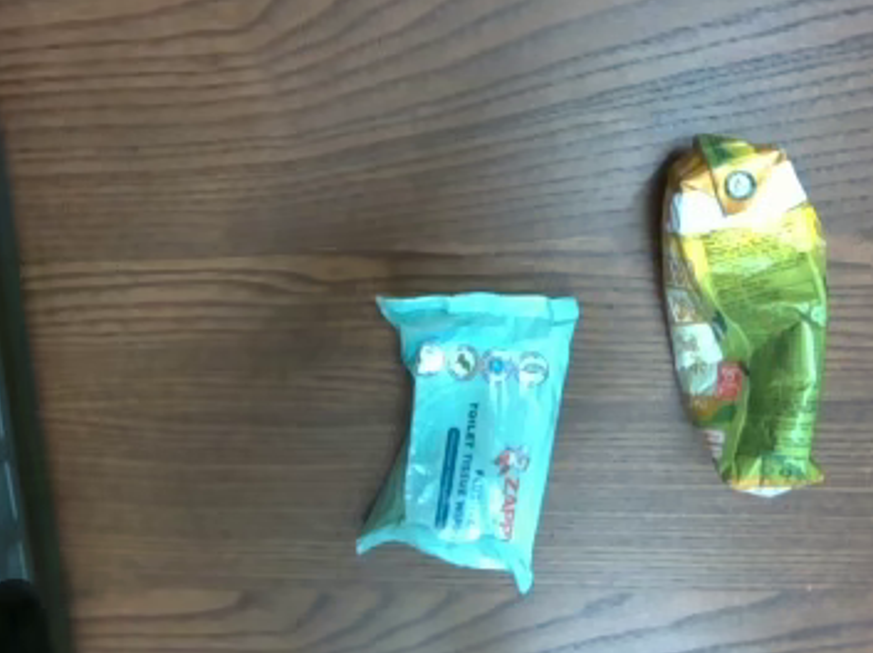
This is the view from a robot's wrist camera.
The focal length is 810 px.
<question>In camera-relative terms, what left/right, up/down and forward/back movement carries the green packet at (743, 231) to the position of the teal packet at (485, 342)?
(A) right 92 mm, down 40 mm and forward 49 mm (B) left 92 mm, down 40 mm and forward 49 mm (C) right 92 mm, up 40 mm and forward 49 mm (D) left 92 mm, up 40 mm and forward 49 mm</question>
<answer>B</answer>
<question>Would the green packet at (743, 231) be narrow enough to fit between fingers spread 30 mm apart?
(A) No (B) Yes</question>
<answer>A</answer>
